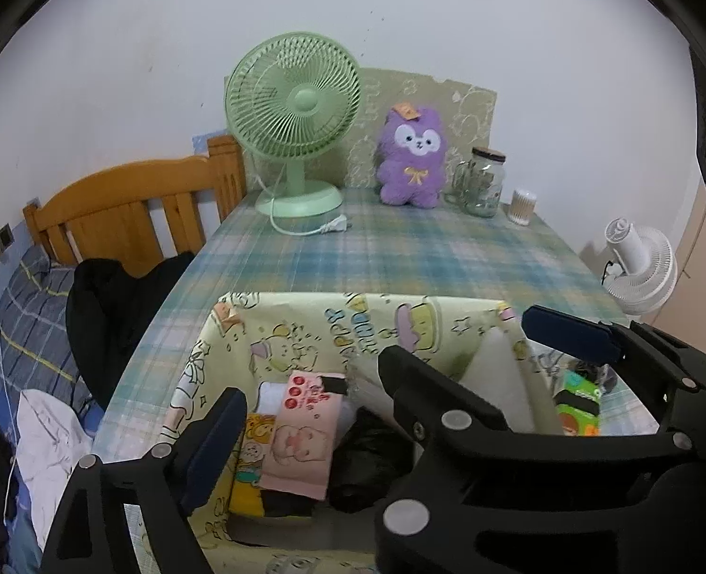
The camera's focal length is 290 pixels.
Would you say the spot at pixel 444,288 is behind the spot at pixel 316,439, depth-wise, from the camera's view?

Yes.

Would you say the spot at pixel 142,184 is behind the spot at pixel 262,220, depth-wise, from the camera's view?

Yes.

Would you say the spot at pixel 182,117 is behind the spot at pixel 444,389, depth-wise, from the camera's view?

Yes.

